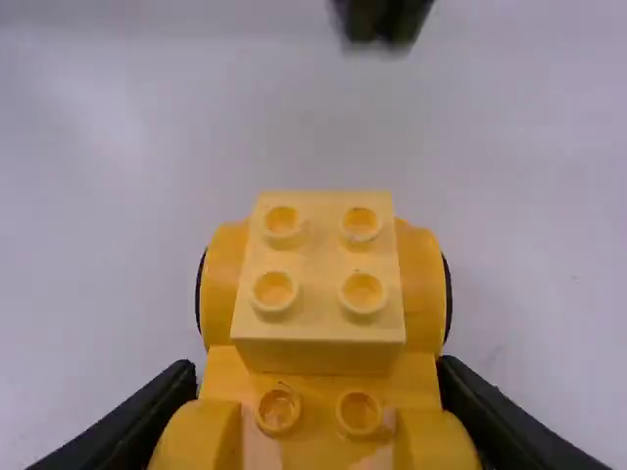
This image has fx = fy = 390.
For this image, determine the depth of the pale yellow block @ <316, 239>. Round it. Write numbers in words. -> eight centimetres
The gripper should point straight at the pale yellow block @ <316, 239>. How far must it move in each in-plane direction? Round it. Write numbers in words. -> left: zero centimetres, up: four centimetres
